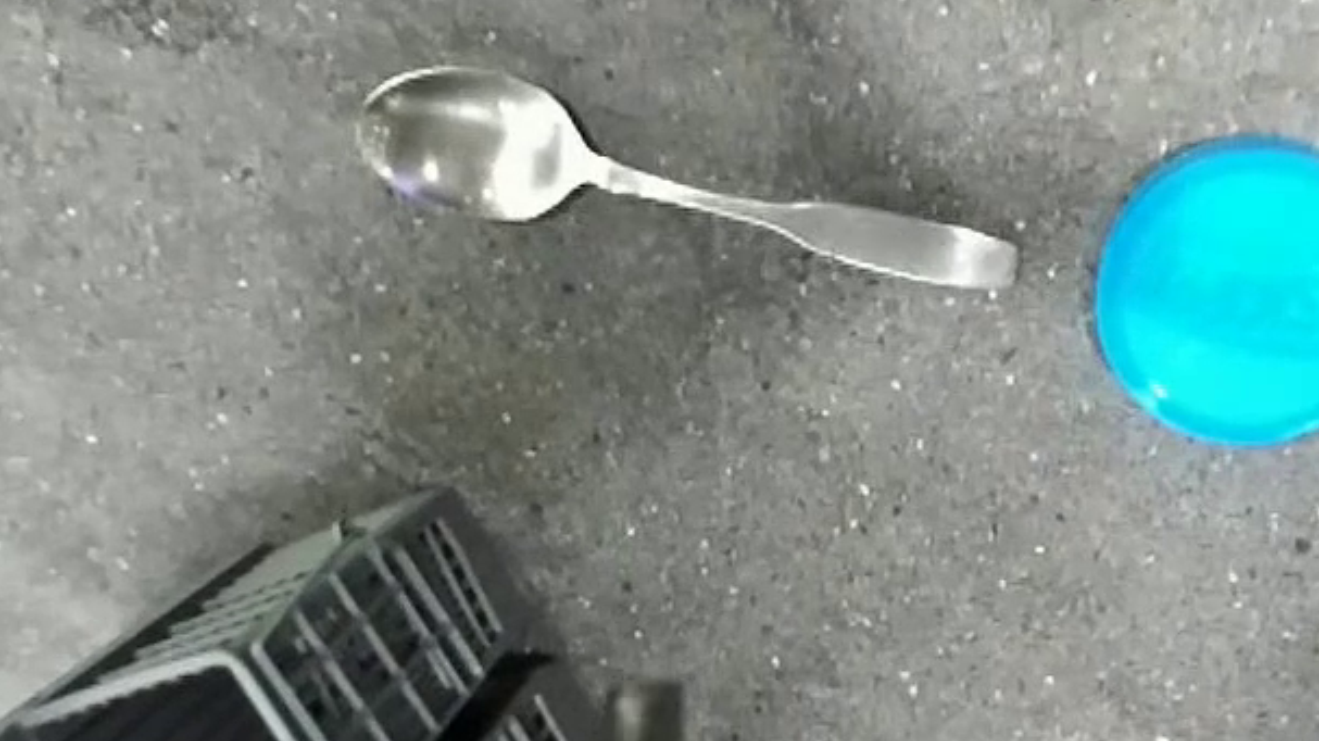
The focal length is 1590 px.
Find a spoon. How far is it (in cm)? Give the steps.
Location: (474, 148)
Opposite edges: (361, 117), (1015, 260)
Span in pixels = √((1015 - 361)² + (260 - 117)²) = 669 px
True span ≈ 16.9 cm
Distance = focal length · true span / span in pixels = 1590 · 16.9 / 669 = 40.2 cm
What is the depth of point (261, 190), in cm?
43.7
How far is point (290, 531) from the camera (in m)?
0.481
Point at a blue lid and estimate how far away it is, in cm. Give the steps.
Location: (1257, 250)
Opposite edges: (1252, 137), (1252, 444)
Span in pixels = 444 - 137 = 307 px
True span ≈ 7.3 cm
Distance = focal length · true span / span in pixels = 1590 · 7.3 / 307 = 37.8 cm
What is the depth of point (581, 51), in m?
0.403
